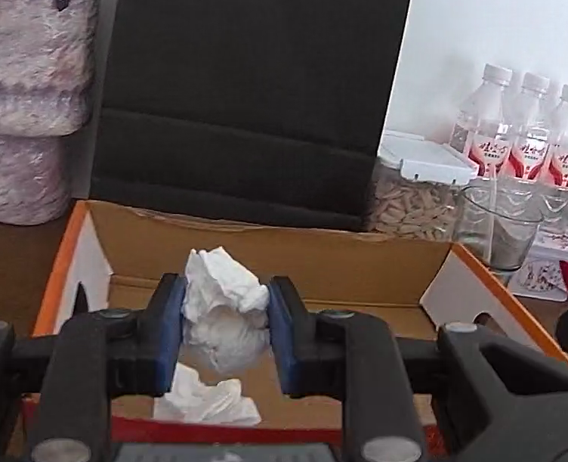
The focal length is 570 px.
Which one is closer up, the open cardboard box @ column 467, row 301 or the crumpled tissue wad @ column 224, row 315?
That's the crumpled tissue wad.
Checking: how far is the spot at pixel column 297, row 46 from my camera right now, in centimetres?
Estimated at 46.5 cm.
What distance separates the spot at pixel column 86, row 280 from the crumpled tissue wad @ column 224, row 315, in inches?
Approximately 10.1 in.
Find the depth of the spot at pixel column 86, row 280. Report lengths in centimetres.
Approximately 36.8 cm.
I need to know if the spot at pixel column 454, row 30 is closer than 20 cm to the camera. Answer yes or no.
No.
